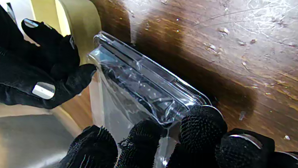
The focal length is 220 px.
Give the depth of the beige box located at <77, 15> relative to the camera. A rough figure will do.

274 mm

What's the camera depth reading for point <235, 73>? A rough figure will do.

149 mm

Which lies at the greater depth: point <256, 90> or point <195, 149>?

point <256, 90>

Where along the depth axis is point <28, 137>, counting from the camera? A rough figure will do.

533 mm

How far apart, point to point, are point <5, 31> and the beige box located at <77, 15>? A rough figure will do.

88 mm

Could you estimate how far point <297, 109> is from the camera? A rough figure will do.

122 mm

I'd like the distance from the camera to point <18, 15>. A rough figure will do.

707 mm

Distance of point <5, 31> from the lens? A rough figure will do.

205 mm

